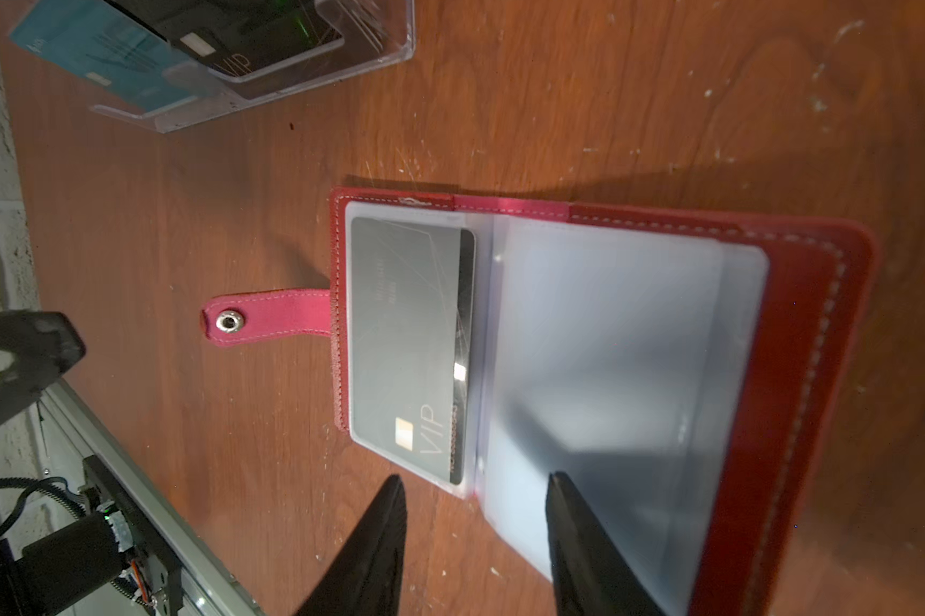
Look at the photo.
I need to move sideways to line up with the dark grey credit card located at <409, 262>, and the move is 21 mm to the left.
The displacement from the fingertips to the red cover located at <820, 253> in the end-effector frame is 76 mm to the right, 59 mm up and 10 mm forward.
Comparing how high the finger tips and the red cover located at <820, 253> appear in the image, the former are lower.
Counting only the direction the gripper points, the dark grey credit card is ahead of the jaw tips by 54 mm.
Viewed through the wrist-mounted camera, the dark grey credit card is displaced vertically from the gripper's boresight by 39 mm up.
